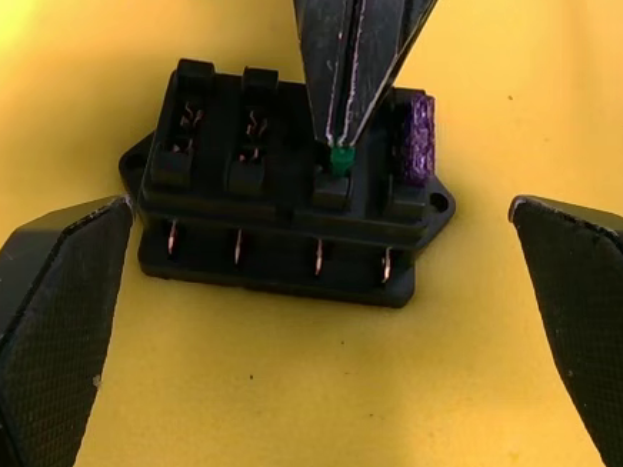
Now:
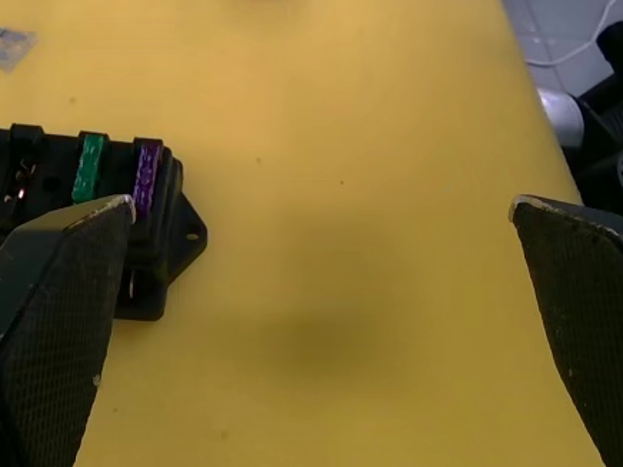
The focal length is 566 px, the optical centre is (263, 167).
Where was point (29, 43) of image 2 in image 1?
out of view
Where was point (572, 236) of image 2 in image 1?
on the gripper
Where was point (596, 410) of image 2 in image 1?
on the gripper
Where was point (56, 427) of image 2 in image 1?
on the gripper
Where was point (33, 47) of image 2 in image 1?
out of view
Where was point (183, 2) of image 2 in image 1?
out of view
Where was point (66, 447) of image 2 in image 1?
on the gripper
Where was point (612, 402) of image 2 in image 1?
on the gripper
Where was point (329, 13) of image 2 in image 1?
out of view
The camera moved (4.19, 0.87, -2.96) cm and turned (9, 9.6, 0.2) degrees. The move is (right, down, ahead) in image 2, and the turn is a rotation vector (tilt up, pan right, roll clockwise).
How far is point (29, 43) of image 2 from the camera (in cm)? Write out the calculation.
In image 1: out of view, so can't triangulate
Depth ≈ 21.1 cm
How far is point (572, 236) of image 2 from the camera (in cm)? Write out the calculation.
In image 1: it moves with the camera, so can't triangulate
Depth ≈ 8.4 cm
